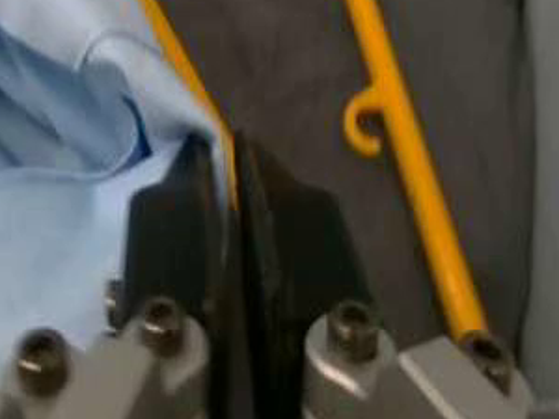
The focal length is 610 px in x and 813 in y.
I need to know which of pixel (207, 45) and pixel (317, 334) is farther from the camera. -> pixel (207, 45)
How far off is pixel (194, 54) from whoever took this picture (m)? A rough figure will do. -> 0.24 m
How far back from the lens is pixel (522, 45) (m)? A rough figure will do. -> 0.29 m
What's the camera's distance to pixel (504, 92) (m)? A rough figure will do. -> 0.28 m
